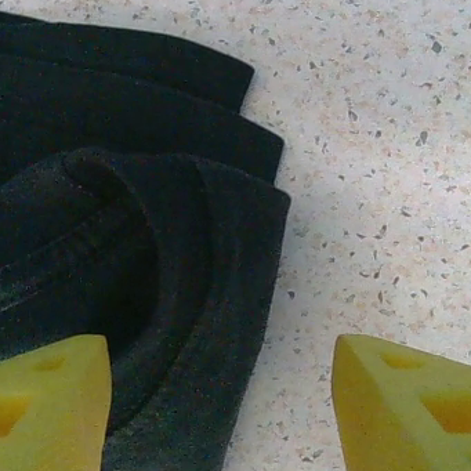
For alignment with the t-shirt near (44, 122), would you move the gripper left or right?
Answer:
left
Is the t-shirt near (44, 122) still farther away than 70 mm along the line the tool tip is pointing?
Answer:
yes
